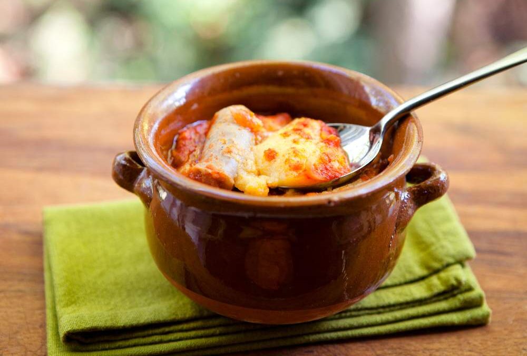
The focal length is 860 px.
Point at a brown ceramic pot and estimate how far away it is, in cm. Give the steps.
Position in the image: (276, 230)
Endpoints: (113, 177), (440, 195)
Size in the image = sqrt((440 - 113)**2 + (195 - 177)**2) = 327 px
Physical size ~ 14.0 cm
Depth = focal length * physical size / size in the image = 860 * 14.0 / 327 = 36.8 cm
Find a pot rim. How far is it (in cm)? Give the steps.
Position in the image: (207, 191)
Endpoints: (134, 134), (418, 155)
Size in the image = sqrt((418 - 134)**2 + (155 - 134)**2) = 285 px
Physical size ~ 12.0 cm
Depth = focal length * physical size / size in the image = 860 * 12.0 / 285 = 36.2 cm
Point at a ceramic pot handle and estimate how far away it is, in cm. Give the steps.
Position in the image: (421, 190)
Endpoints: (396, 228), (438, 165)
Size in the image = sqrt((438 - 396)**2 + (228 - 165)**2) = 76 px
Physical size ~ 3.4 cm
Depth = focal length * physical size / size in the image = 860 * 3.4 / 76 = 38.5 cm
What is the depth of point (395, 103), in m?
0.418
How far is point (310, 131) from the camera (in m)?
0.423
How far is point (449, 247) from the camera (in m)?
0.437
